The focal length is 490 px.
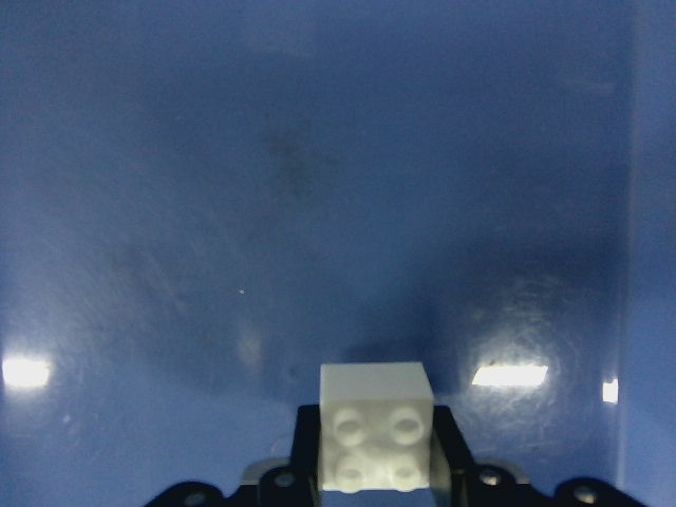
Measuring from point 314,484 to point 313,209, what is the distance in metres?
0.080

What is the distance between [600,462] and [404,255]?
0.328 ft

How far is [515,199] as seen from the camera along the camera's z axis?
156mm

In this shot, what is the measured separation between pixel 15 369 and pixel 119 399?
37 millimetres

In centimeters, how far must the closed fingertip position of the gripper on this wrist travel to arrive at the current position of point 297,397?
2.9

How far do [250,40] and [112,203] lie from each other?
0.067 meters

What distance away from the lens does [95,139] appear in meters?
0.154

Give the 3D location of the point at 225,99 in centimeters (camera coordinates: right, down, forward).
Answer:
(-3.6, -4.9, 15.3)

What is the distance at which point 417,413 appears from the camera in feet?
0.458

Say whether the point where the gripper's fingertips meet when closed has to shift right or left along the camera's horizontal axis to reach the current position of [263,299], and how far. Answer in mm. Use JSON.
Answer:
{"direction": "left", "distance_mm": 38}

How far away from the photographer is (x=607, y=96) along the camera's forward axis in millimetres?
151

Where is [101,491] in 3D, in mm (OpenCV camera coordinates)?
(-84, 83, 171)

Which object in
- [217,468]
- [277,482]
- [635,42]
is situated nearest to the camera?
[277,482]

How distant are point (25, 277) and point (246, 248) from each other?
7.4 centimetres

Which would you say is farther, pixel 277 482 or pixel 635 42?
pixel 635 42

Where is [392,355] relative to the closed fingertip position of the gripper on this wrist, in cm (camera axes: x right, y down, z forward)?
(0.5, -2.4, 0.3)

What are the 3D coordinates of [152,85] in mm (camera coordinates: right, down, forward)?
(-58, -53, 152)

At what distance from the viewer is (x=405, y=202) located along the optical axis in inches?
6.15

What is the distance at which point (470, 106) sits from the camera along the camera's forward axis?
152mm

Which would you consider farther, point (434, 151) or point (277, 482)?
point (434, 151)

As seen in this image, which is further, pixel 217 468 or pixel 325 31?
pixel 217 468

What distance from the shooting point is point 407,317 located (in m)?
0.161

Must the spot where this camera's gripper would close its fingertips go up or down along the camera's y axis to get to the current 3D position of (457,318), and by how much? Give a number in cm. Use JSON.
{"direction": "up", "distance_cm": 3.7}

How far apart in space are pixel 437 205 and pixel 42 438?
0.156 meters

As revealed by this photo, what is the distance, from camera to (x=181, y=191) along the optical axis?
0.157m

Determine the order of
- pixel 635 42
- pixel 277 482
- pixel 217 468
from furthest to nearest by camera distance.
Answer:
pixel 217 468, pixel 635 42, pixel 277 482

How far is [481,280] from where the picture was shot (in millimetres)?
160
